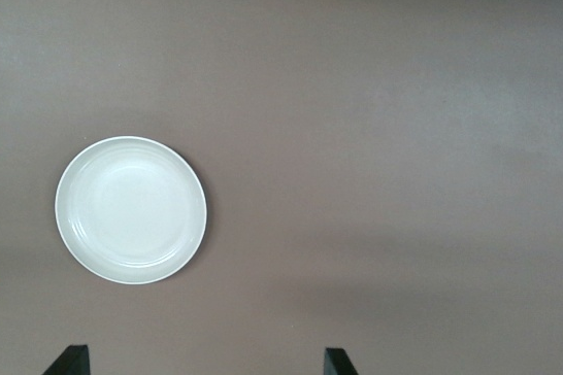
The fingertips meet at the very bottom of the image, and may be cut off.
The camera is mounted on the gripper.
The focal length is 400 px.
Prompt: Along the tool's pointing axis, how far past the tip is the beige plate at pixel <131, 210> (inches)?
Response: 15.1 inches.

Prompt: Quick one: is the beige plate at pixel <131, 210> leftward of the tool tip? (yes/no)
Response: Yes.

